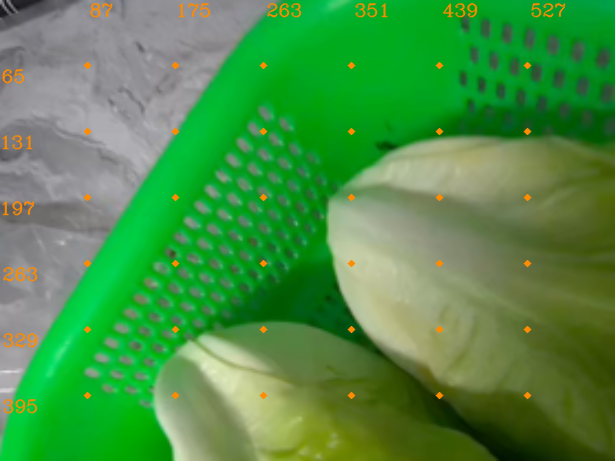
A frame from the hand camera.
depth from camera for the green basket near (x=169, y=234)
I'd estimate 21.5 centimeters.
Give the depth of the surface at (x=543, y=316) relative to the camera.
16.7 centimeters, roughly.
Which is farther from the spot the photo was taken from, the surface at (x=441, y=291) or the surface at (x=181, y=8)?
The surface at (x=181, y=8), I'd say.
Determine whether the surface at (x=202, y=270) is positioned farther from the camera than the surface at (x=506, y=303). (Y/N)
Y
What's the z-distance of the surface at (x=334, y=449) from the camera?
Approximately 16.4 centimeters.
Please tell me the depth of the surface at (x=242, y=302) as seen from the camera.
The depth is 25.0 centimeters.
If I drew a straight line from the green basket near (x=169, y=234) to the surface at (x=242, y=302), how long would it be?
I get 5.2 centimeters.
